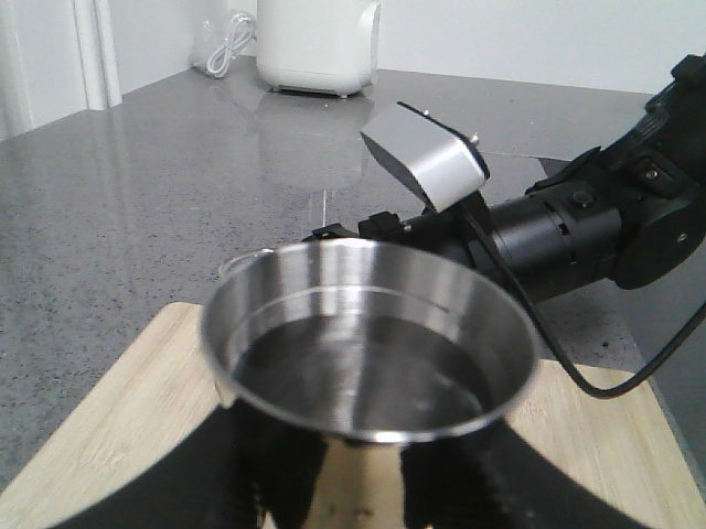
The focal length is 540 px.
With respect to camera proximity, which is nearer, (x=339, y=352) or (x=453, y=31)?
(x=339, y=352)

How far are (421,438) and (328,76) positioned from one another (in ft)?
2.933

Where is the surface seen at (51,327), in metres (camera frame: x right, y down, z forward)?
(-0.178, 0.050, 0.324)

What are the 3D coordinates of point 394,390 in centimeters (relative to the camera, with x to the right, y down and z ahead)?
(0.9, 3.4, 12.5)

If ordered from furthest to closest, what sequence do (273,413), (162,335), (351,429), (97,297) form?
(97,297)
(162,335)
(351,429)
(273,413)

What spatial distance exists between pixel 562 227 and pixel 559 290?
0.035 meters

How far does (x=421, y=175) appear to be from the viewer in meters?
0.209

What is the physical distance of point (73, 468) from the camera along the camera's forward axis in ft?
0.707

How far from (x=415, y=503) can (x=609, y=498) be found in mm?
181

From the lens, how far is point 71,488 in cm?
20.7

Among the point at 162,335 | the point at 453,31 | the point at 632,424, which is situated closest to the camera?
the point at 632,424

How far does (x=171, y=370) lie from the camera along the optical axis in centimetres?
27.1

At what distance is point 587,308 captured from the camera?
1.278ft

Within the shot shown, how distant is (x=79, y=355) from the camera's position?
0.304 m

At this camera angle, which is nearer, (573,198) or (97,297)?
(573,198)

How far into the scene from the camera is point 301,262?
127 mm

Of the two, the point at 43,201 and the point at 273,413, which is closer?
the point at 273,413

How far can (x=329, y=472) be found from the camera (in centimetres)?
7.8

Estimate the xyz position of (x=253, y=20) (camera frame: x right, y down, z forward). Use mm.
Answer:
(-198, -438, 1077)

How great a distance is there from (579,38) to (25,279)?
117.3 cm

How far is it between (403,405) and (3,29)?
692mm

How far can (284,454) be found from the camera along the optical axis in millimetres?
80

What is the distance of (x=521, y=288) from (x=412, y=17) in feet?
3.509
